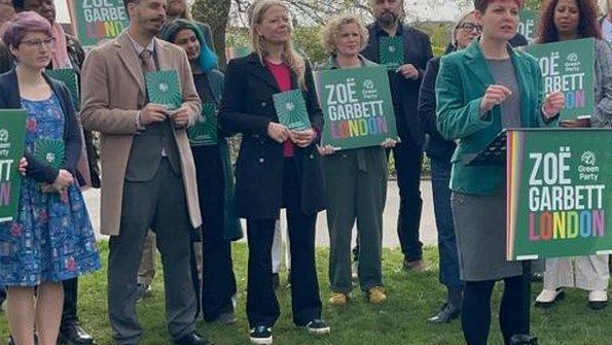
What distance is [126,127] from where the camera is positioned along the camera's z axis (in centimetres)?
567

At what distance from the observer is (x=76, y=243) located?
5.60 m

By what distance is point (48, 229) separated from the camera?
5519 millimetres

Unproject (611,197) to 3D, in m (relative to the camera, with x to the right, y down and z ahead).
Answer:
(1.48, 0.12, 4.39)

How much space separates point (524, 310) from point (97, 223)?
7.92m

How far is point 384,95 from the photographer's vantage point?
7.00 metres

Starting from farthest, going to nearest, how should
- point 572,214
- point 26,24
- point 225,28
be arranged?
point 225,28, point 26,24, point 572,214

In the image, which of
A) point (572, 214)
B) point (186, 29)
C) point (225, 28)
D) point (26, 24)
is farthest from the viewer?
point (225, 28)

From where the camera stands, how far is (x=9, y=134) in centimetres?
495

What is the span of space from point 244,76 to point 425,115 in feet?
4.20

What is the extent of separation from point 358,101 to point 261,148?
109 centimetres

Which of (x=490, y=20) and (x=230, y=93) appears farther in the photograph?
(x=230, y=93)

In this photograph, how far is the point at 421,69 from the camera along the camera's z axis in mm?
7565

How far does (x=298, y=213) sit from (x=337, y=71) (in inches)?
46.6

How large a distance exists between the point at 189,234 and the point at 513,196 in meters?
2.65

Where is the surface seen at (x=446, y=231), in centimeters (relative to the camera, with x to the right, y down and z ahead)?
(105, 44, 683)

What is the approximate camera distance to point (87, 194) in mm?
14531

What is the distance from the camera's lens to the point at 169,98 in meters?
5.76

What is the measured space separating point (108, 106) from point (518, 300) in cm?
274

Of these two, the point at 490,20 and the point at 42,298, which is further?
the point at 42,298

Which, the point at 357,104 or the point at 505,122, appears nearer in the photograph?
the point at 505,122

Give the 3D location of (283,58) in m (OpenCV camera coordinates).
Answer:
(-0.15, -0.78, 6.34)

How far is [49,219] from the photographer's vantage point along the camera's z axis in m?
5.52
